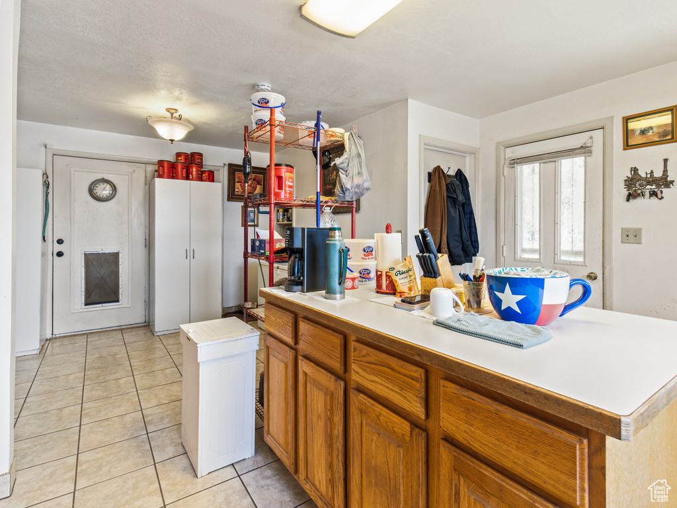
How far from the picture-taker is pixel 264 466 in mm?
1799

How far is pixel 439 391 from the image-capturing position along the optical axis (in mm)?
835

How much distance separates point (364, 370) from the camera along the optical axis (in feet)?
3.52

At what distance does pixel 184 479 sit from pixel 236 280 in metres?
3.57

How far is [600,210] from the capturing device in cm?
271

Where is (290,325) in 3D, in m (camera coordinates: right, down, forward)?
(-0.21, 0.31, 1.50)

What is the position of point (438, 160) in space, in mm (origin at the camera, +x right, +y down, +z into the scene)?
(987, -922, 3381)

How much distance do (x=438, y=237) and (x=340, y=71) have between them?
1564 millimetres

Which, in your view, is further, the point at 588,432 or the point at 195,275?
the point at 195,275

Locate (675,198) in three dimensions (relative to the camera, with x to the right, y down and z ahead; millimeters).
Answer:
(2294, -381, 2336)

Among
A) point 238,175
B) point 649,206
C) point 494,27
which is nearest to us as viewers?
point 494,27

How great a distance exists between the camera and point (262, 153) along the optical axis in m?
5.21

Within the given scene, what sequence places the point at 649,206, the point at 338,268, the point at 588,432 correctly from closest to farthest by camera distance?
1. the point at 588,432
2. the point at 338,268
3. the point at 649,206

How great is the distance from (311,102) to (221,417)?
262 cm

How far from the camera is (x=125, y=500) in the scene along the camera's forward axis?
5.09 ft

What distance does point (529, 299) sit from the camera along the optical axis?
91cm

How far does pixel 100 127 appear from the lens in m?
3.89

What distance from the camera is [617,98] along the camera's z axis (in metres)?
2.60

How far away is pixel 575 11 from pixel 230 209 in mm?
4333

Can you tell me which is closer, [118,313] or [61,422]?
[61,422]

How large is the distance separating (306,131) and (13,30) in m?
1.51

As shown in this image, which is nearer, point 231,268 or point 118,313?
point 118,313

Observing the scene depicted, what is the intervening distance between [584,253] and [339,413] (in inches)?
105
